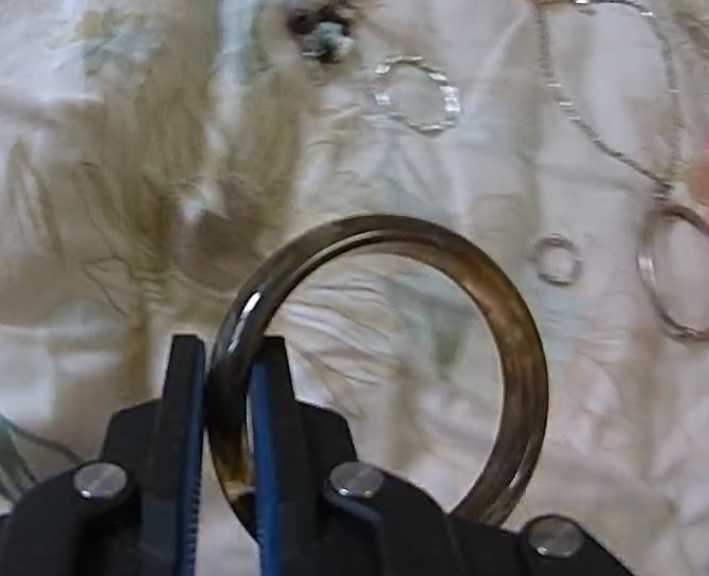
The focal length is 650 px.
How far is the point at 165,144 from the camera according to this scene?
20.0 cm

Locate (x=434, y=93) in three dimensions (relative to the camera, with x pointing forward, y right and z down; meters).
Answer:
(0.272, 0.036, -0.082)

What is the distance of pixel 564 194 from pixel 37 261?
0.706ft

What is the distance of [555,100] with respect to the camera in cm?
30.1

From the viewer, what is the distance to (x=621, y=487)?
8.46 inches

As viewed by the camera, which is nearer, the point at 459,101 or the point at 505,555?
the point at 505,555

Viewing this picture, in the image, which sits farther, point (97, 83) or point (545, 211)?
point (545, 211)

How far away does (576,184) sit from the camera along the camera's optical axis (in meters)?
0.280

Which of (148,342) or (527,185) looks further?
(527,185)

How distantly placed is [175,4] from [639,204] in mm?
226

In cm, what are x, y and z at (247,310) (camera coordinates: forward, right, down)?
(11.5, -1.9, 0.4)

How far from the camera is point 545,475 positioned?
21.1cm

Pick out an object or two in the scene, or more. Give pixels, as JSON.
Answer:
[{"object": "dark brown translucent round bangle", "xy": [381, 372]}]

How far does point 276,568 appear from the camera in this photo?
7.5cm

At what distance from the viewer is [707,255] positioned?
0.981 ft

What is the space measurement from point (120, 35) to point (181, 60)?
0.025m

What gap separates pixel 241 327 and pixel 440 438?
0.373 feet

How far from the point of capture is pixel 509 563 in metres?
0.076
